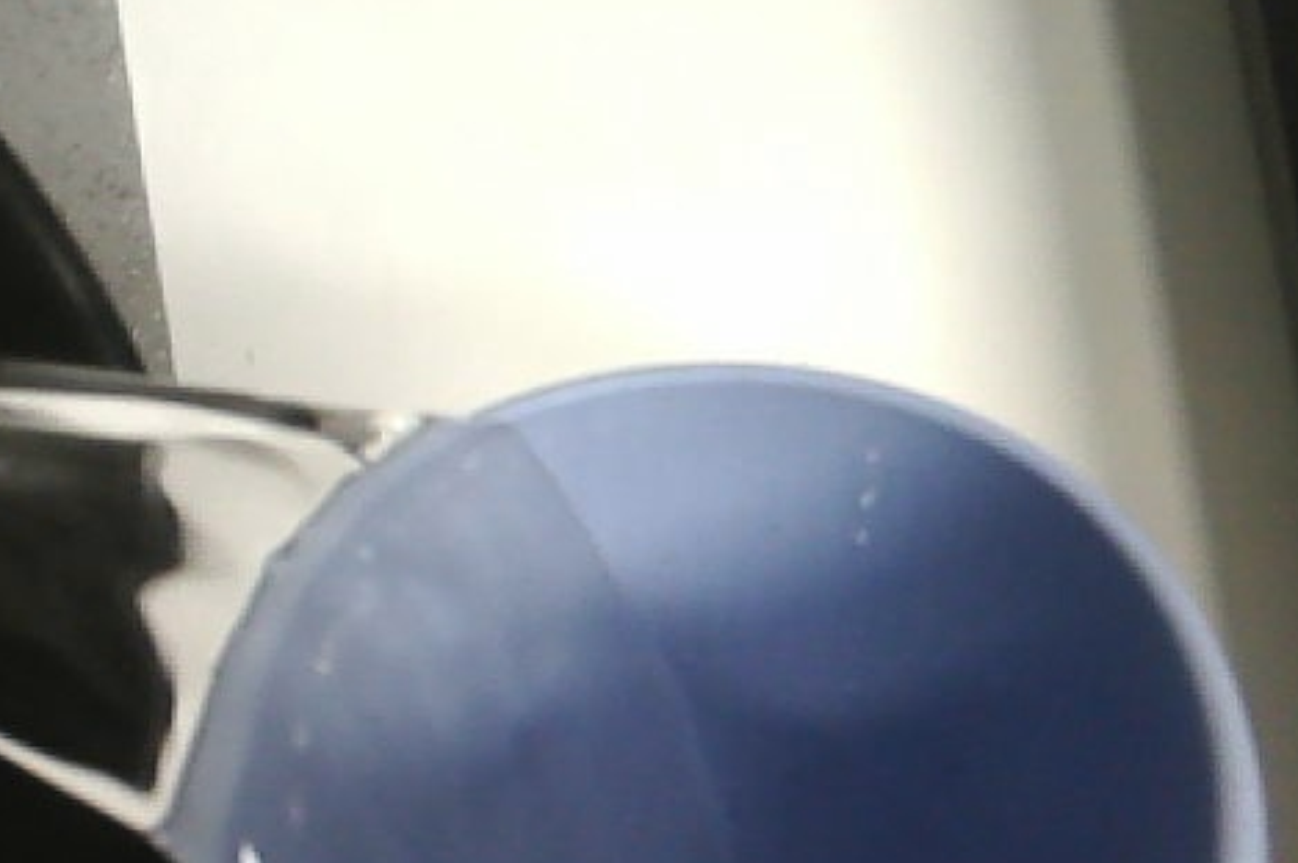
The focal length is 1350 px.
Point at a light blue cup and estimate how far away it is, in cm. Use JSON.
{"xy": [715, 836], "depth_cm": 14.9}
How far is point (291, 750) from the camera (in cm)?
10.1
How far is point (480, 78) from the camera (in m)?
0.375
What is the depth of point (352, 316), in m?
0.390
